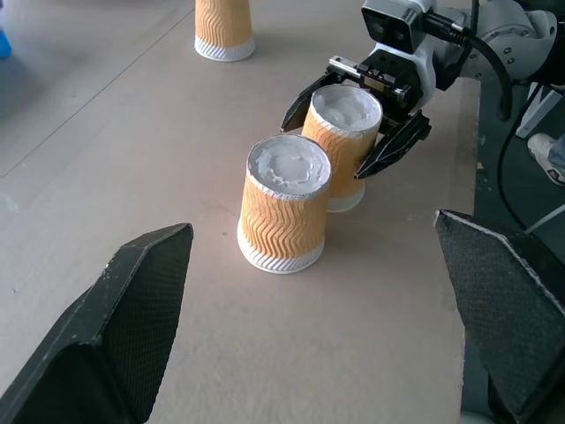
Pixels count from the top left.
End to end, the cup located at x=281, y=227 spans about 10.1 centimetres.
